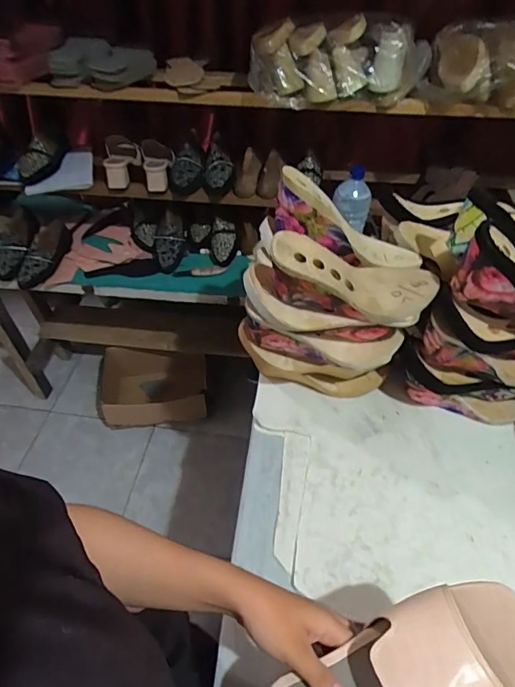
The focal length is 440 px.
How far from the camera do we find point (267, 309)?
0.568 m

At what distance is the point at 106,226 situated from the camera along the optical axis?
1264mm

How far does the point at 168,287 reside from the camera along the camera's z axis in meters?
1.153

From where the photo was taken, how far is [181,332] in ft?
5.057

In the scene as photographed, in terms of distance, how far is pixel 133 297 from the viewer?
1.171m

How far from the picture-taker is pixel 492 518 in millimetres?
622

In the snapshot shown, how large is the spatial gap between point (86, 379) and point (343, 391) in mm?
1210

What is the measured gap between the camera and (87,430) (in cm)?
152.2

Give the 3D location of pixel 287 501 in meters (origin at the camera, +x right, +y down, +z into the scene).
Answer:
(0.043, 0.227, 0.628)

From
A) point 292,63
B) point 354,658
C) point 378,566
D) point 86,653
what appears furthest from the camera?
point 292,63

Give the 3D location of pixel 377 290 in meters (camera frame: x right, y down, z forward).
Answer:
(0.161, -0.072, 0.585)

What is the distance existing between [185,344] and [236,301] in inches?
17.44

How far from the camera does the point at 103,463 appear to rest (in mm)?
1451

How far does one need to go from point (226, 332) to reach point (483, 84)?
3.226 feet

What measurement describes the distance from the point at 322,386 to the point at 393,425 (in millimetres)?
131

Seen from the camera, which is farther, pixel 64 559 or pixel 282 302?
pixel 282 302

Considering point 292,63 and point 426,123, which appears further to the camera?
point 426,123

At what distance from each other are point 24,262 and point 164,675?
3.495 feet

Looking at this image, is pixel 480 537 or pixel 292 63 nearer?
pixel 480 537

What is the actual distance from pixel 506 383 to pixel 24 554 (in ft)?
2.118

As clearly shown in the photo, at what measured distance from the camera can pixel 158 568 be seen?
38.7 cm

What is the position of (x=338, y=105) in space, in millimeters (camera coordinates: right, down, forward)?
(159, -470, 861)

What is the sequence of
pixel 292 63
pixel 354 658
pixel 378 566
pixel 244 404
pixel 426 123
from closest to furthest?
pixel 354 658 → pixel 378 566 → pixel 292 63 → pixel 426 123 → pixel 244 404
